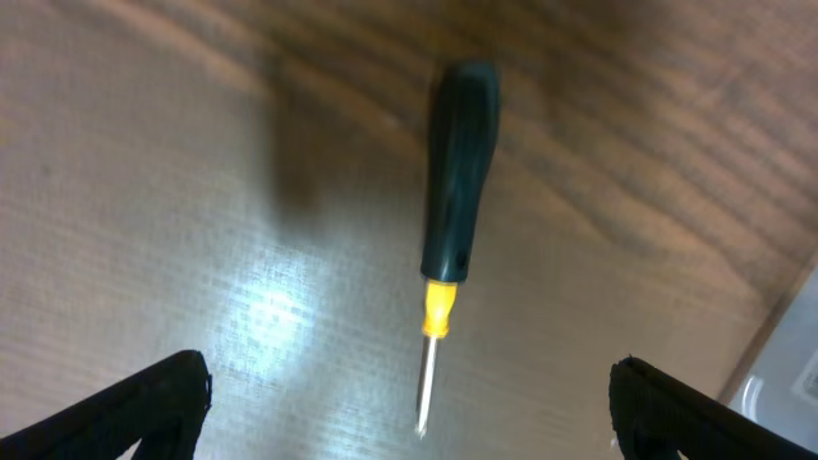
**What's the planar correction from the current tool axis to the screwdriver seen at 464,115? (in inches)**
0.7 in right, 1.8 in up

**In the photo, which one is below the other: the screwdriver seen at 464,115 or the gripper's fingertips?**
The gripper's fingertips

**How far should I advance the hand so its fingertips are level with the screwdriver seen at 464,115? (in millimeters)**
About 68 mm

